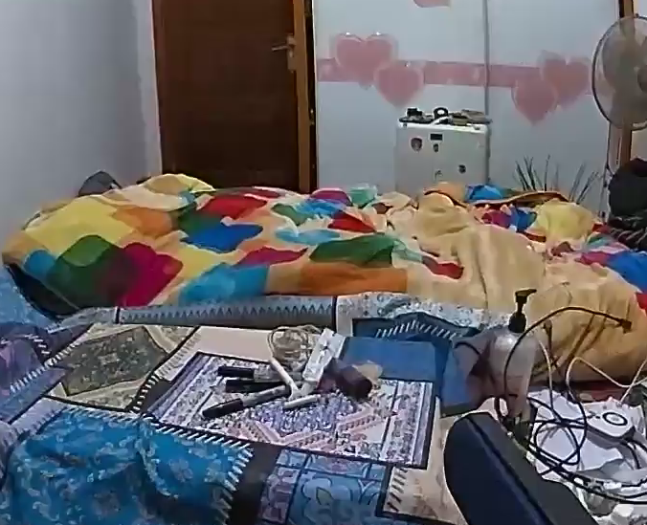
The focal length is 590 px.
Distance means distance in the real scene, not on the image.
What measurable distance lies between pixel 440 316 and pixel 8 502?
2.072ft

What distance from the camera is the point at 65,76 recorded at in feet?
7.347

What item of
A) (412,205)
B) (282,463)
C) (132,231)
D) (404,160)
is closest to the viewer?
(282,463)

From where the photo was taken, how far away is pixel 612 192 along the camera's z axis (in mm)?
1588

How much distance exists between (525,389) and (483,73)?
6.172 feet

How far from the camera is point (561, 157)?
2442 millimetres

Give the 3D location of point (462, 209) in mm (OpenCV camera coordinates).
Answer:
(370, -135, 1527)

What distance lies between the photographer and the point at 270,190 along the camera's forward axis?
159.6 cm

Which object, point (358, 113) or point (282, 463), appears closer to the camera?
point (282, 463)

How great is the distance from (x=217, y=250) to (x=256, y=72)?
7.000ft

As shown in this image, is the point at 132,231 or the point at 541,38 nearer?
the point at 132,231

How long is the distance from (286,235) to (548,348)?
58.7 centimetres

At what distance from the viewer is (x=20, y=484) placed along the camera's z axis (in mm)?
515

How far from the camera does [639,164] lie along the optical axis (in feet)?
4.968

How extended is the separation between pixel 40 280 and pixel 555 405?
3.038 feet

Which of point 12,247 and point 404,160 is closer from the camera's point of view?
point 12,247

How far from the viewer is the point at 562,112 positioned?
94.00 inches

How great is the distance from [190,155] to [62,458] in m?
2.817

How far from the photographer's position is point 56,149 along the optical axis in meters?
2.226

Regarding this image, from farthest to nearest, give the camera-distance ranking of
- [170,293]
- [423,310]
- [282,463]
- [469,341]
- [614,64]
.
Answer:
[614,64], [170,293], [423,310], [469,341], [282,463]

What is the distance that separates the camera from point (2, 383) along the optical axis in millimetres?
654

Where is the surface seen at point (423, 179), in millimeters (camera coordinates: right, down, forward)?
(377, -303, 2165)

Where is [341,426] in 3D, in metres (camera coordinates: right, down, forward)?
(0.023, 0.177, 0.630)
